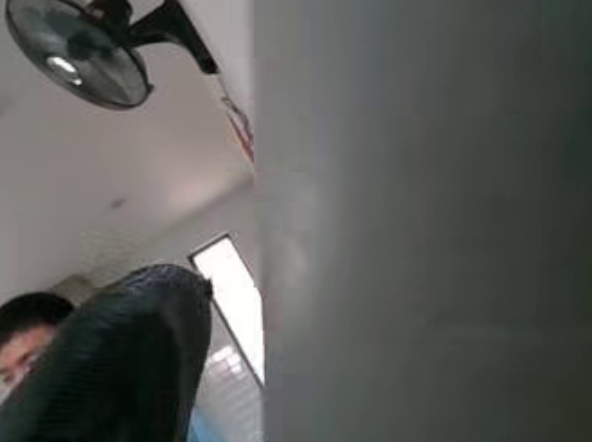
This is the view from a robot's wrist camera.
Q: What is the true 3D distance from the spot at (x=515, y=53) to the spot at (x=517, y=333) in m? Roughly is fine.
A: 0.03 m
Q: Tell me how far into the scene the spot at (x=463, y=130) sits, measured from the camera. Give it in m. Roughly is fine.
A: 0.09 m
Q: Guess how far the spot at (x=529, y=180) is from the lens. Give it in m. Roughly is fine.
A: 0.08 m
